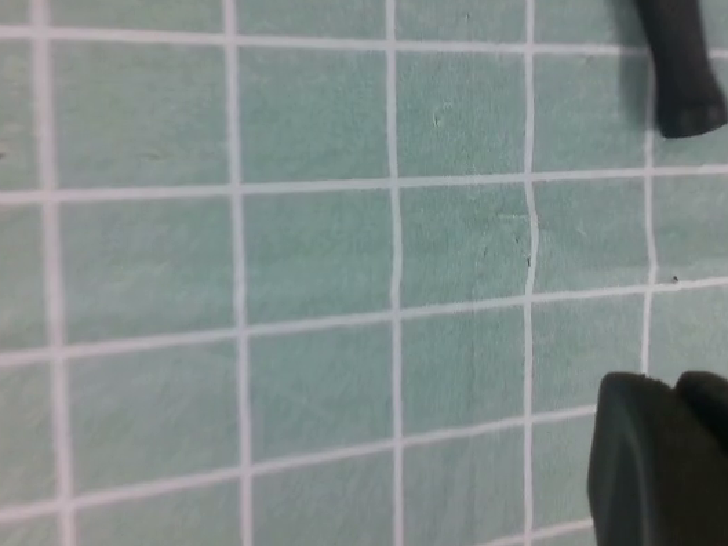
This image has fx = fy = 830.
* **estimated depth of the point at (414, 58):** 25 centimeters
* **depth of the point at (110, 97):** 22 centimeters
* **the point at (272, 344) depth estimate:** 24 centimeters
* **the point at (144, 97) vs the point at (661, 275) farther:** The point at (661, 275)
* **dist the point at (383, 39) to the point at (661, 275):** 13 centimeters
* **the point at (80, 390) to the point at (414, 58) straight line:** 13 centimeters
* **depth reading for the point at (383, 39):** 24 centimeters
* **the point at (80, 390) depth estimate:** 22 centimeters
